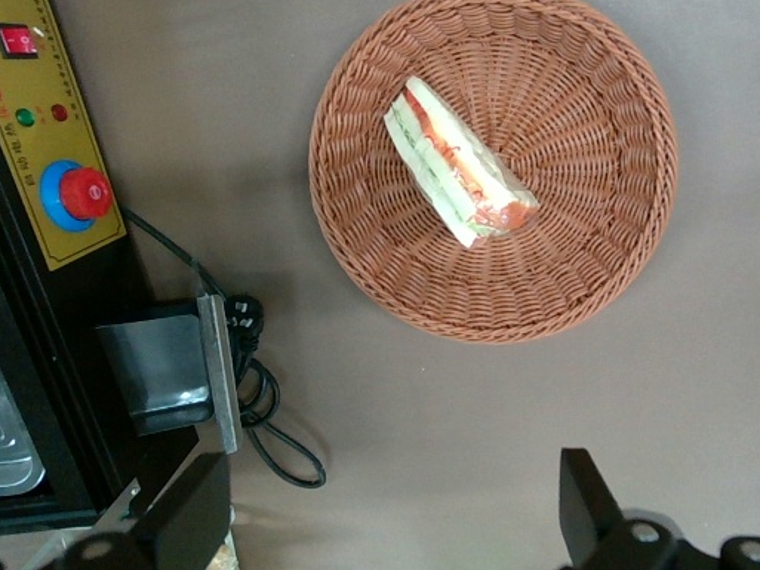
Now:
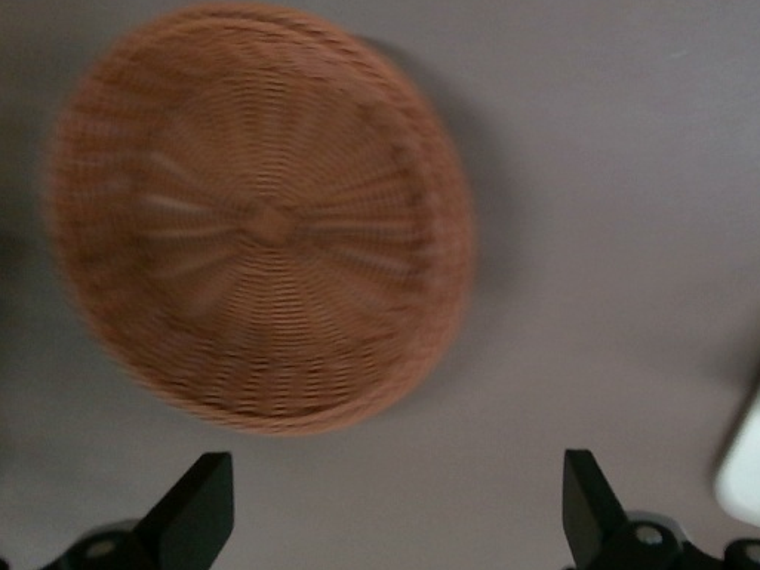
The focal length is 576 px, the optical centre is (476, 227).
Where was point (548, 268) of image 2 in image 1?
[717, 116]
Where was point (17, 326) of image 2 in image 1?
[301, 345]
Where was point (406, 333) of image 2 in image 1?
[628, 211]
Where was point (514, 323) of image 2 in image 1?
[704, 173]
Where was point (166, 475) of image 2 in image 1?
[460, 419]
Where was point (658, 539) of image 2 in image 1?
on the gripper
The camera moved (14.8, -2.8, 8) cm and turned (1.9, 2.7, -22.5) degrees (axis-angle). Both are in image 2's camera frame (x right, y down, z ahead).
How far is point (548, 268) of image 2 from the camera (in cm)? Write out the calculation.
Same point in image 1: (717, 116)
Lens distortion: small
Corrected for the turn = (717, 116) rotated by (-1.9, -2.7, 22.5) degrees = (705, 230)
Shift in x = 705 - 548 = 157 px
Pixels from centre = 705 - 476 = 229 px
Depth = (focal length * move right - pixels from centre * move ahead) / shift = (576 * 14.8 - 229 * 8) / 157 = (8524.8 - 1832) / 157 = 6692.8 / 157 = 42.6 cm
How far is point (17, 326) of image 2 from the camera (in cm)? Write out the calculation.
Same point in image 1: (301, 345)
Lens distortion: small
Corrected for the turn = (301, 345) rotated by (-1.9, -2.7, 22.5) degrees = (234, 283)
Shift in x = 234 - 17 = 217 px
Pixels from centre = 234 - 476 = -242 px
Depth = (focal length * move right - pixels from centre * move ahead) / shift = (576 * 14.8 - (-242) * 8) / 217 = (8524.8 - (-1936)) / 217 = 10460.8 / 217 = 48.2 cm
